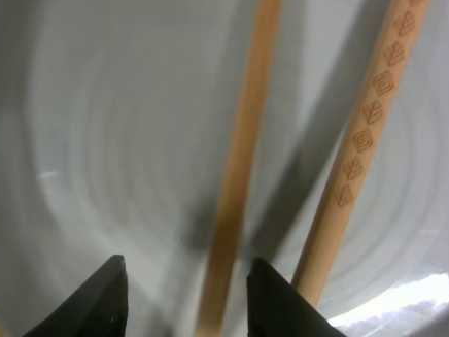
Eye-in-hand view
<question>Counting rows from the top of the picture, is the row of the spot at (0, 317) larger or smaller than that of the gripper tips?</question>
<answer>The row number is larger for the spot at (0, 317).</answer>
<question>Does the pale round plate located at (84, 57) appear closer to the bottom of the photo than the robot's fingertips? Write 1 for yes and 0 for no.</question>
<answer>0.</answer>
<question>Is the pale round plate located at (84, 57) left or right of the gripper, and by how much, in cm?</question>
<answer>Close to 3.1 centimetres to the left.</answer>
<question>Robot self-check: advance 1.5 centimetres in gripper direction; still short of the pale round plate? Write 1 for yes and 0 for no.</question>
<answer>1</answer>
